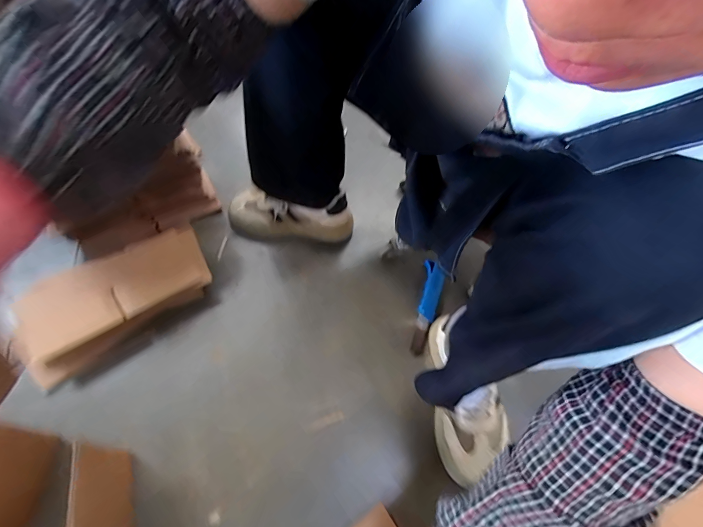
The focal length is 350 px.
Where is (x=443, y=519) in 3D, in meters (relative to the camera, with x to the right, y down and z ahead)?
(0.087, 0.243, 0.334)

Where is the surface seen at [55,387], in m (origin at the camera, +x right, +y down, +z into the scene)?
(-0.439, 0.185, 0.523)

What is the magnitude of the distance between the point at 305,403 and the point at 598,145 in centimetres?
49.2

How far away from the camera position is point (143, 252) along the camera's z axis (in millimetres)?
602

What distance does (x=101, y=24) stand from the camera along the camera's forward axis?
0.227 metres

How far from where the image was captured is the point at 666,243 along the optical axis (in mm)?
186

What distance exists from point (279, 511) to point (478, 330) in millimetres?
367

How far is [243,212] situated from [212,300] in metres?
0.178

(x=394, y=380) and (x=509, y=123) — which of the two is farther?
(x=394, y=380)

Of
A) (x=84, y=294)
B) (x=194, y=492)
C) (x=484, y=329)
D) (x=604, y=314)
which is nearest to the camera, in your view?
(x=604, y=314)

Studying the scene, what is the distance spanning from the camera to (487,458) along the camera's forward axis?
1.539 ft

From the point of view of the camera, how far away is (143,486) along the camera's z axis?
44.7 centimetres

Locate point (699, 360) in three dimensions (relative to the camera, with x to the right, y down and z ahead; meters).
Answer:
(0.205, 0.057, 0.207)

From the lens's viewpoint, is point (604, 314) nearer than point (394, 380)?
Yes

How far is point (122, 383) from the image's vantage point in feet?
1.721

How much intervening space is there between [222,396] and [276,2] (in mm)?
492

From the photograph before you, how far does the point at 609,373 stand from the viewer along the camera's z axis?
262 mm

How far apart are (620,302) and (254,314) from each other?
0.523m

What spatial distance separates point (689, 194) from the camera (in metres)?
0.180

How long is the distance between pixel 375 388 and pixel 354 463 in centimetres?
11.0

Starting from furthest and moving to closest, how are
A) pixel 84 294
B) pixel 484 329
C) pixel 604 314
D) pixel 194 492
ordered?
1. pixel 84 294
2. pixel 194 492
3. pixel 484 329
4. pixel 604 314

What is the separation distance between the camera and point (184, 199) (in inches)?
27.55

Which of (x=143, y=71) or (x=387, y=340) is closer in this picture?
(x=143, y=71)
